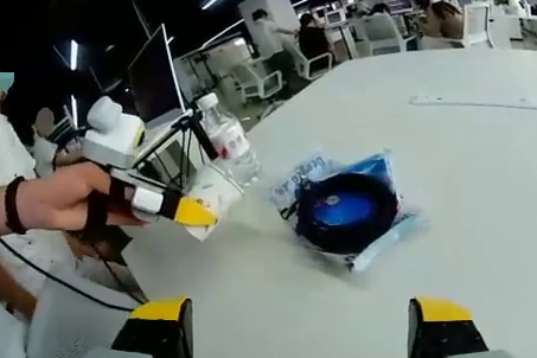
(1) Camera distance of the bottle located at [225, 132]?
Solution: Seen from the camera, the bottle located at [225, 132] lies at a depth of 38.8 centimetres.
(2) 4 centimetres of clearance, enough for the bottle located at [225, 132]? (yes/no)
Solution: no
